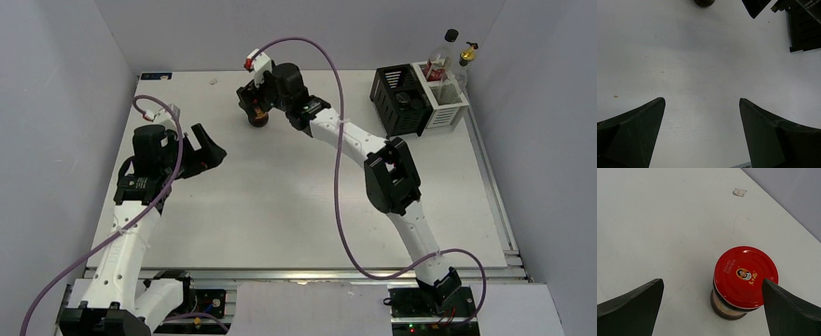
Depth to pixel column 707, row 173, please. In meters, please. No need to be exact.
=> 0.43 m
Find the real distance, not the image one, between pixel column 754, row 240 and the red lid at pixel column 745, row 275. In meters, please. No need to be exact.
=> 0.19 m
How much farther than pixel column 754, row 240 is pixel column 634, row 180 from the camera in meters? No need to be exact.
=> 0.06 m
